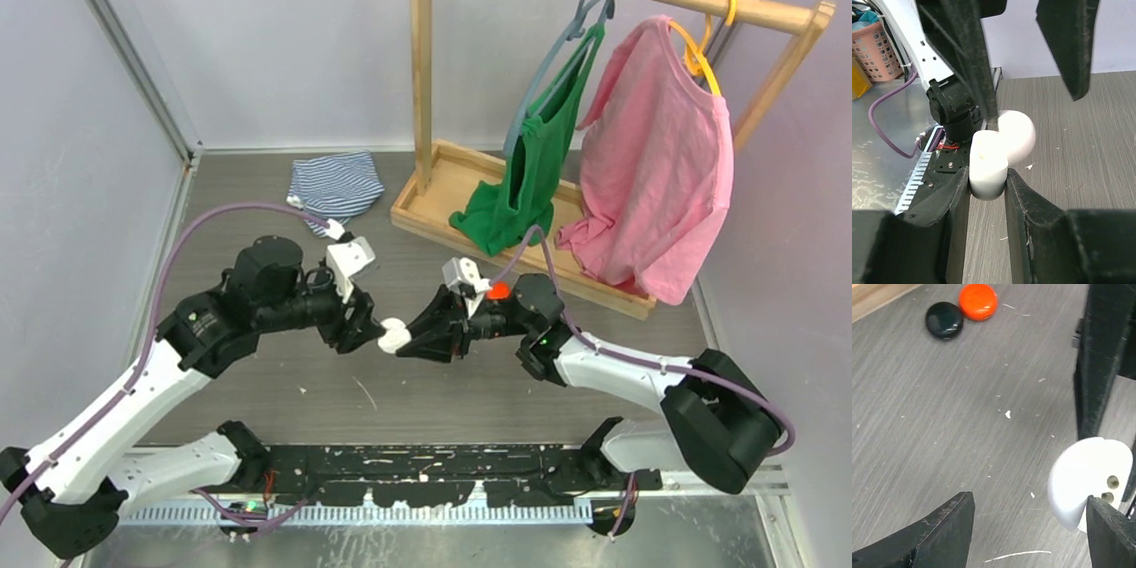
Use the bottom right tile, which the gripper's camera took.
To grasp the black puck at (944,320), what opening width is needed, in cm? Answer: 4.9 cm
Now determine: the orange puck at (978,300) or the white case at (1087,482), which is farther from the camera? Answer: the orange puck
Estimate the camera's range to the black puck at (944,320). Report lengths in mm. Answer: 410 mm
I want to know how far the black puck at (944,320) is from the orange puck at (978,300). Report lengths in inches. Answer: 2.0 in
